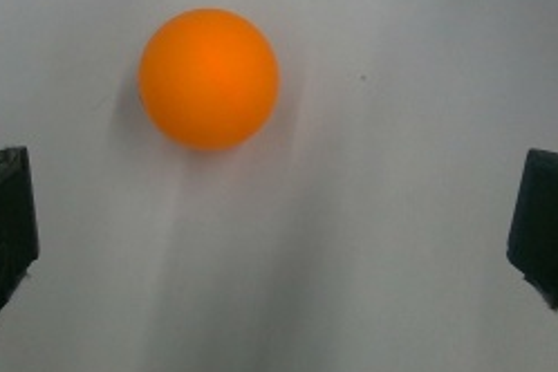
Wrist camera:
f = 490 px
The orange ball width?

~3.8 cm.

